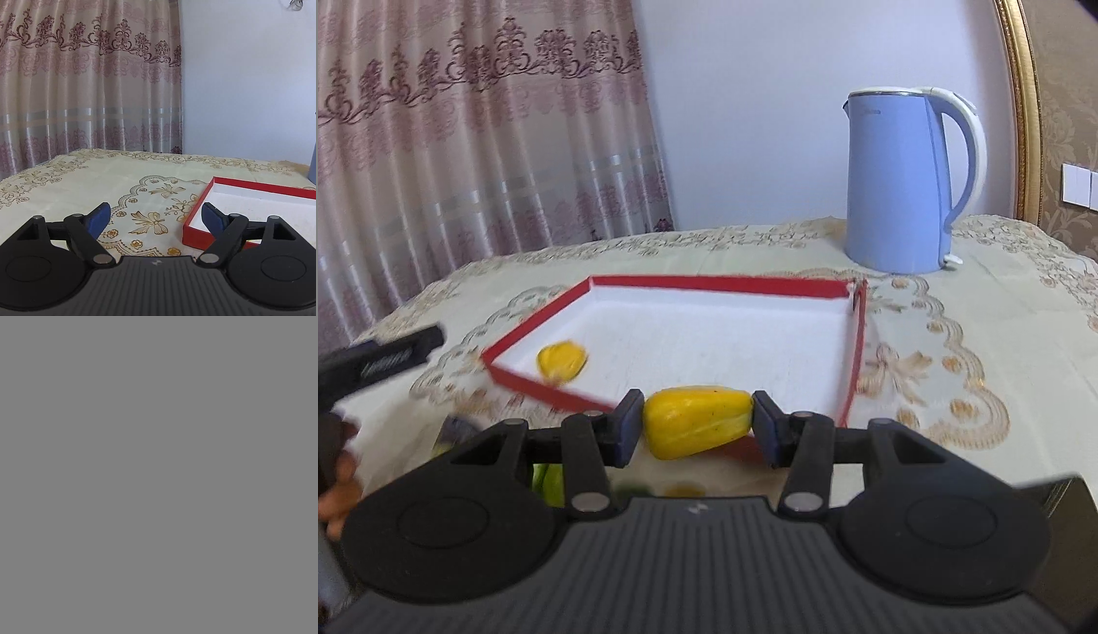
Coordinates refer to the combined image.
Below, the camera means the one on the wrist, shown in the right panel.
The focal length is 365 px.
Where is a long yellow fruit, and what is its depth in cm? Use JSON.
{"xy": [699, 419], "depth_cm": 12.2}
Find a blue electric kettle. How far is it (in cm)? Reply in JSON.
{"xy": [903, 180], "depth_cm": 35.7}
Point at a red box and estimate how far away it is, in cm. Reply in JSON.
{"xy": [718, 281], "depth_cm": 37.1}
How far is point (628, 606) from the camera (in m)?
0.034
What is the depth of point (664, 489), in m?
0.194
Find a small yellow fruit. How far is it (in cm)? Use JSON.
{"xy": [561, 358], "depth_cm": 29.9}
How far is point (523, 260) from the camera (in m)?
0.719
